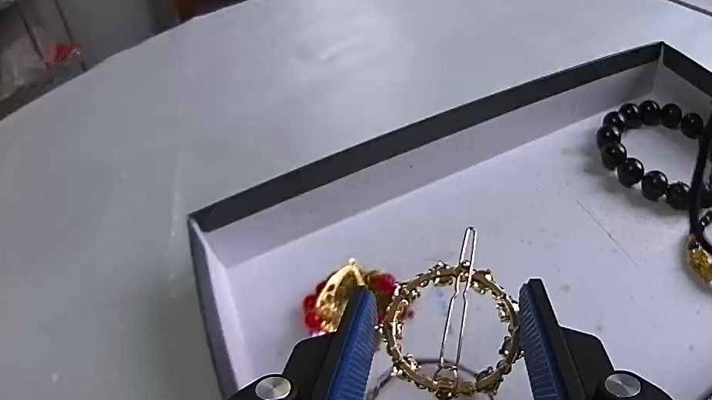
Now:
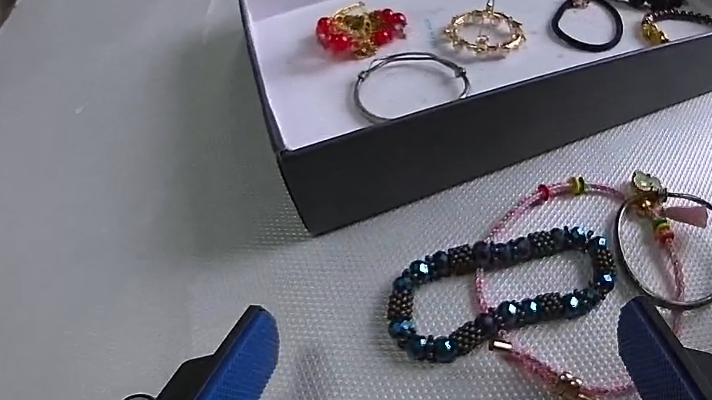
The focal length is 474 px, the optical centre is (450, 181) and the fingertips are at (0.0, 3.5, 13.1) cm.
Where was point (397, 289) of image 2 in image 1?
out of view
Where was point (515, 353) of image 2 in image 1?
out of view
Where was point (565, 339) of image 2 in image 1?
out of view
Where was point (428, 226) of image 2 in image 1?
out of view
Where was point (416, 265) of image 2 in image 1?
out of view
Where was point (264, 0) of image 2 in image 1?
[234, 245]
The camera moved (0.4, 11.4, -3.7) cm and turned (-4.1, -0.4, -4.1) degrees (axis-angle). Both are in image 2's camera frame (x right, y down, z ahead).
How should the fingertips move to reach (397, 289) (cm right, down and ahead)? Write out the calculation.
Match in image 1: out of view, so can't triangulate
Depth ~ 14.0 cm
Right of the camera = (x - centre x) * depth / focal length = (397 - 450) * 14.0 / 474 = -1.6 cm
Down from the camera = (y - centre y) * depth / focal length = (289 - 181) * 14.0 / 474 = 3.2 cm
Offset = (right, down, depth) - fingertips = (-1.6, 3.2, 14.0) - (0.0, 3.5, 13.1) = (-1.6, -0.3, 0.9) cm
Between the fingers? maybe
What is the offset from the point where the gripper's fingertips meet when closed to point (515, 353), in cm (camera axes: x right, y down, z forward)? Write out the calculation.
Match in image 1: out of view, so can't triangulate
Depth ~ 12.4 cm
Right of the camera ~ 1.8 cm
Down from the camera ~ 4.8 cm
Offset = (right, down, depth) - fingertips = (1.8, 4.8, 12.4) - (0.0, 3.5, 13.1) = (1.8, 1.3, -0.7) cm
Between the fingers? maybe
